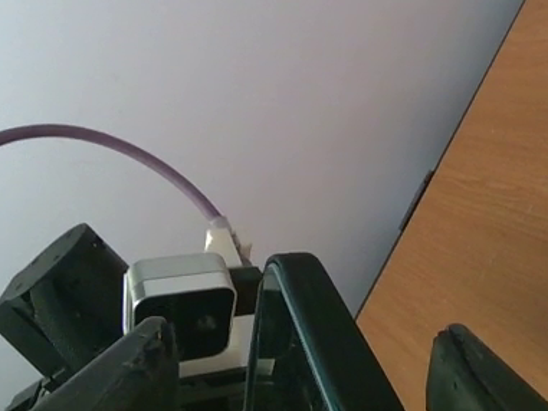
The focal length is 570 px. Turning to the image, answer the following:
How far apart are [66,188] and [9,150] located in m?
0.074

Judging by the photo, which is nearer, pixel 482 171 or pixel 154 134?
pixel 482 171

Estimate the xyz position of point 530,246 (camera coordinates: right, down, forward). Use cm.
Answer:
(21.2, 3.4, 46.1)

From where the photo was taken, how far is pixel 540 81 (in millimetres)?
540

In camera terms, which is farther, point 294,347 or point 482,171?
point 482,171

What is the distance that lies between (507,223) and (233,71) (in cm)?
34.6

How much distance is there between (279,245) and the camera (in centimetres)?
71.5

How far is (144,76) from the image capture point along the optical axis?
63.5 cm

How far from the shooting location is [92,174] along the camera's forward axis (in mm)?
649

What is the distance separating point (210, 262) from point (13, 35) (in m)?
0.479

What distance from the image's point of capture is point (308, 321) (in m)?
0.117

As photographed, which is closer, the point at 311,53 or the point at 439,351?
the point at 439,351

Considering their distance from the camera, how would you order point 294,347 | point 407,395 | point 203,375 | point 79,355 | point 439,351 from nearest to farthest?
point 439,351, point 294,347, point 203,375, point 79,355, point 407,395

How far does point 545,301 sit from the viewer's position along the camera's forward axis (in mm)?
423

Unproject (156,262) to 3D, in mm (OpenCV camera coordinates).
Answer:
(-49, 23, 240)

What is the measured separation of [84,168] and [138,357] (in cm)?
60.3

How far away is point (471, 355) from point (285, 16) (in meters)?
0.622

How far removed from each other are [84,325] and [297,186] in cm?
42.1

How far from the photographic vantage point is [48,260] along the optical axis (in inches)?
12.57

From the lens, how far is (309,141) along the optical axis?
2.267 feet

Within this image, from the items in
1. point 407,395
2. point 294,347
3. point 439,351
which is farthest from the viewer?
point 407,395

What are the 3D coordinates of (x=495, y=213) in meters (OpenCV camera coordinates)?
(0.207, 0.007, 0.519)

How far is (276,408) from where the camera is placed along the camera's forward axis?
135 mm
